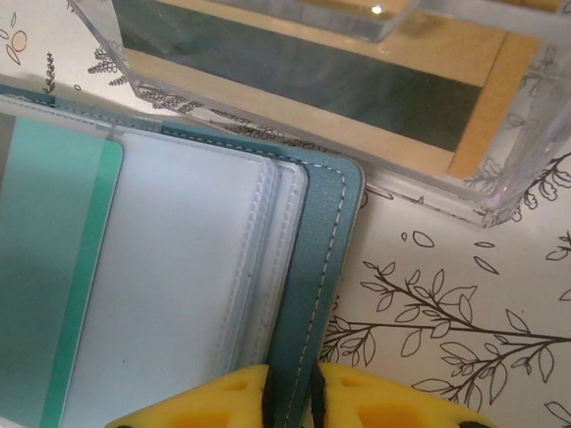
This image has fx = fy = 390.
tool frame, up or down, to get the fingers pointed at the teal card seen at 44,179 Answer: For pointing at the teal card seen at 44,179, the required vertical shift in gripper coordinates is up.
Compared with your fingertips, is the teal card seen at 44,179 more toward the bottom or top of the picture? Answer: The teal card seen at 44,179 is nearer the top of the picture than the fingertips.
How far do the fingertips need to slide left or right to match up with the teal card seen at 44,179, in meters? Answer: The arm's lateral step to align the jaws with the teal card seen at 44,179 is 0.069 m left.
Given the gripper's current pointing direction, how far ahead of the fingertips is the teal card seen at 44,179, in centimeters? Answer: Projected onto the approach axis, the distance from the fingertips to the teal card seen at 44,179 comes to 3.3 cm.
